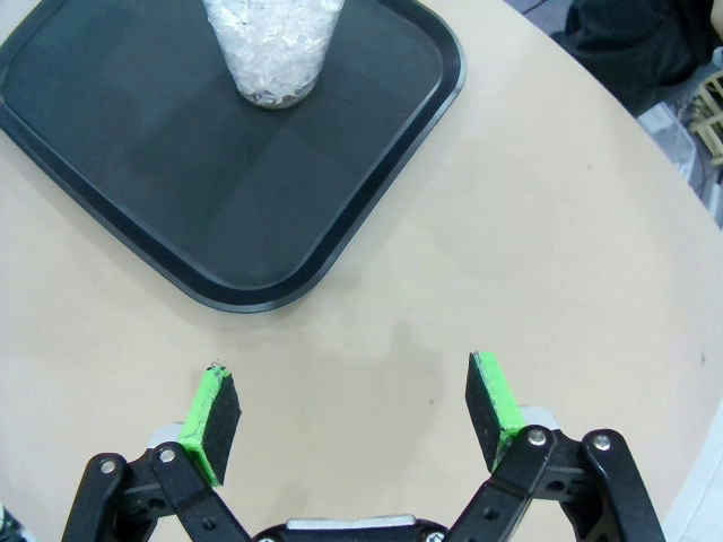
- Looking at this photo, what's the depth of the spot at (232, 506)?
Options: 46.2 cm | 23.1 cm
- 23.1 cm
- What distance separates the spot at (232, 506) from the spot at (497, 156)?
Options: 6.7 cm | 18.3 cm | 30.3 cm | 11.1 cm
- 30.3 cm
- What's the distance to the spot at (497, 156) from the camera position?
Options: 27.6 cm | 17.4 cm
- 27.6 cm
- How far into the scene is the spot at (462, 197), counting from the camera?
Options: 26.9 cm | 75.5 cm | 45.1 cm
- 26.9 cm
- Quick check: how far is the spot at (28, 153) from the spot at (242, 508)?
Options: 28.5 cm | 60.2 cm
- 28.5 cm
